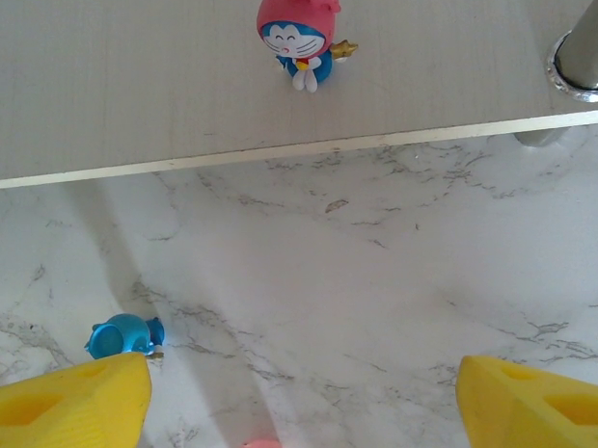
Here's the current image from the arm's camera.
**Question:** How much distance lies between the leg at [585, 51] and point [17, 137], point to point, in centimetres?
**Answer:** 27.0

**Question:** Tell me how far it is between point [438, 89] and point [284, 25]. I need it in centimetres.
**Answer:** 6.9

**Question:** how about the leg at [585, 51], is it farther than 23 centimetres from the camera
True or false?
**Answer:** false

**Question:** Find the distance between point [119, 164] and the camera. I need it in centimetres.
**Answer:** 19.4

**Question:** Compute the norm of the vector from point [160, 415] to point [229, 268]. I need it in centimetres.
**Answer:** 10.5

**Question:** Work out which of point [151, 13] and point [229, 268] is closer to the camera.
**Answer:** point [151, 13]

